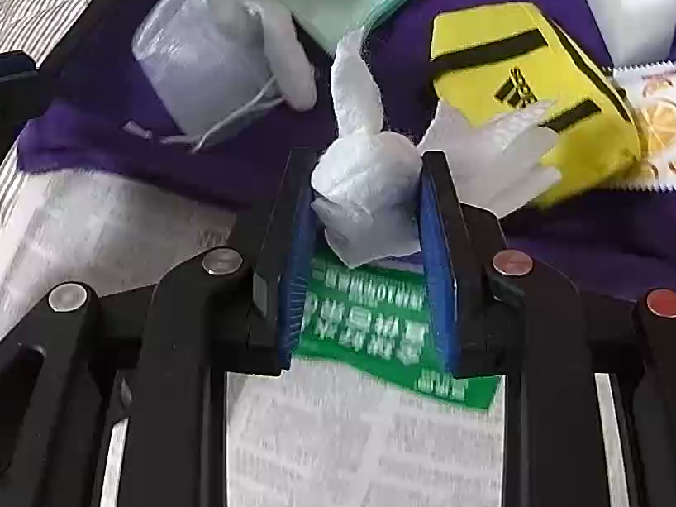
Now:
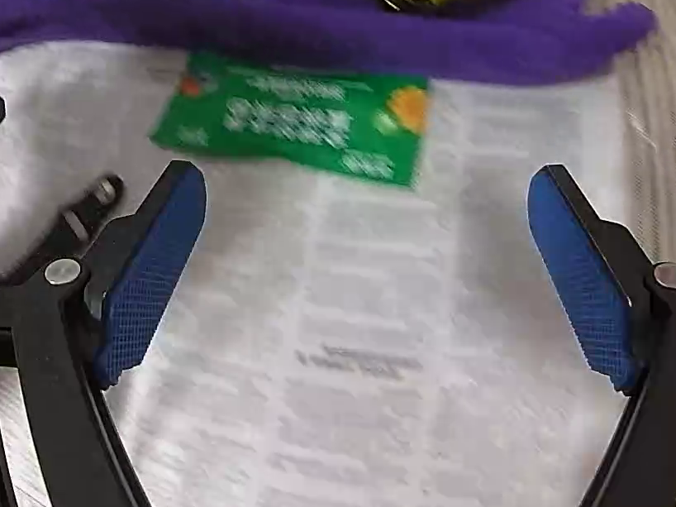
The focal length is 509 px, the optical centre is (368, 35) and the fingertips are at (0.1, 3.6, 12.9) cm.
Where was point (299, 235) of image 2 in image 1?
[359, 445]
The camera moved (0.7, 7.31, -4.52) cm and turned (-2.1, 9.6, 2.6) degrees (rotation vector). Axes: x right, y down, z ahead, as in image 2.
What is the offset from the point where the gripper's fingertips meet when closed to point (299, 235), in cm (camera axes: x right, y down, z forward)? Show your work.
Same point in image 1: (359, 445)
Lens distortion: too large to triangulate
Depth by eye ~ 20.1 cm
Right of the camera ~ -2.9 cm
Down from the camera ~ 8.4 cm
From the fingertips = (right, down, depth) - fingertips = (-2.9, 8.4, 20.1) - (0.1, 3.6, 12.9) = (-3.0, 4.8, 7.2) cm
Would the fingertips close on that exact spot? no
